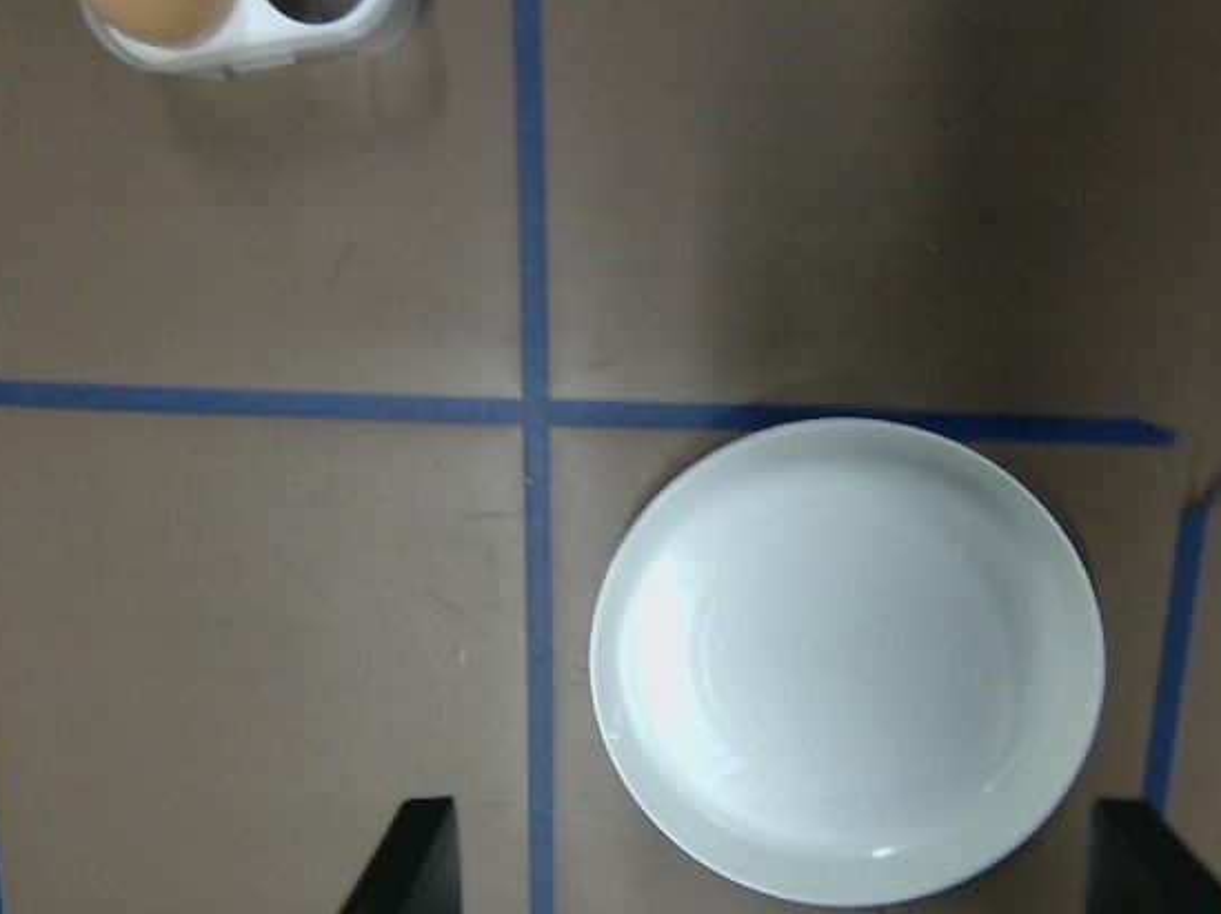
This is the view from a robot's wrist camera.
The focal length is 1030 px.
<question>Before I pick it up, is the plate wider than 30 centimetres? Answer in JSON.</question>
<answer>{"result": false}</answer>
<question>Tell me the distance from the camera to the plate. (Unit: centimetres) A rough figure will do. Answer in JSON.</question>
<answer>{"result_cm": 36}</answer>
